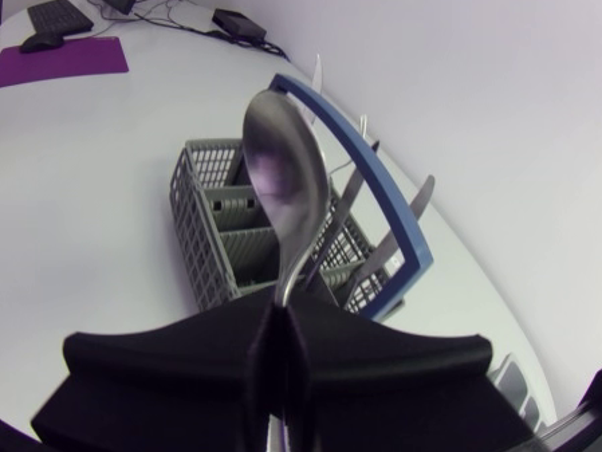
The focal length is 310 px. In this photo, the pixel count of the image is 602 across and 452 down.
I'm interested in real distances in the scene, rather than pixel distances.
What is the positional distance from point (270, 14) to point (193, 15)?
31.3 centimetres

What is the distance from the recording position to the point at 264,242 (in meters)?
0.27

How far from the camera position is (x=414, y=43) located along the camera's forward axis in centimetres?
62.4

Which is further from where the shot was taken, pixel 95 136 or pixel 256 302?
pixel 95 136

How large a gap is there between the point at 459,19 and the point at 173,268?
30.04 inches

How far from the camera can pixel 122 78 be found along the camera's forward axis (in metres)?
0.50

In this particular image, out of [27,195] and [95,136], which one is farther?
[95,136]

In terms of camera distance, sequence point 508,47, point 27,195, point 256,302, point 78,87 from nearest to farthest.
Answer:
point 256,302 → point 27,195 → point 78,87 → point 508,47

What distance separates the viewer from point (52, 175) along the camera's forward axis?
0.992 feet

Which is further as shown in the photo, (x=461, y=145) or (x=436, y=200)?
(x=436, y=200)

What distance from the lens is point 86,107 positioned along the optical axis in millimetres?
403

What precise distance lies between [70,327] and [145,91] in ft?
1.53

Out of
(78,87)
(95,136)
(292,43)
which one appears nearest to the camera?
(95,136)

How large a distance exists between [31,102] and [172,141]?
300 mm

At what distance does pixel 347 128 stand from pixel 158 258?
0.806ft

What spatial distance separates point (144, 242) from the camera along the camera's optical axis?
318mm

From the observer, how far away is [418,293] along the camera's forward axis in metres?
0.47

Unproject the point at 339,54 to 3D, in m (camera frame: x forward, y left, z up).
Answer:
(0.796, -0.122, 0.505)

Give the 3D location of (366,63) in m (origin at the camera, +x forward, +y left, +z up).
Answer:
(0.743, -0.187, 0.444)

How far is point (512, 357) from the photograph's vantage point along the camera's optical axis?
38.0 centimetres

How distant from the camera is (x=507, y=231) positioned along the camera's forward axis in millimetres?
572

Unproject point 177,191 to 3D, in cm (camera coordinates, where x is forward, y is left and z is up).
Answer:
(29.4, 12.6, 3.5)

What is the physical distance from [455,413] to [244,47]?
1063 mm
